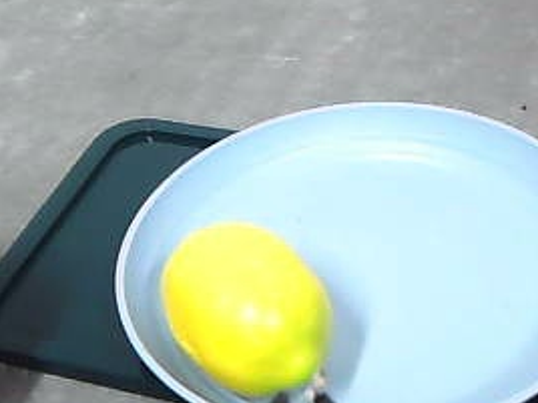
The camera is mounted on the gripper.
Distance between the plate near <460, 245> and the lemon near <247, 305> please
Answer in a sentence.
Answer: Measured point to point, the plate near <460, 245> and the lemon near <247, 305> are 119 mm apart.
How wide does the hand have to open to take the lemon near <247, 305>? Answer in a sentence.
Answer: Side to side, the width of the lemon near <247, 305> is about 70 mm.
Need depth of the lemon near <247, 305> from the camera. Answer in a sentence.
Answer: The lemon near <247, 305> lies at roughly 306 mm from the camera.
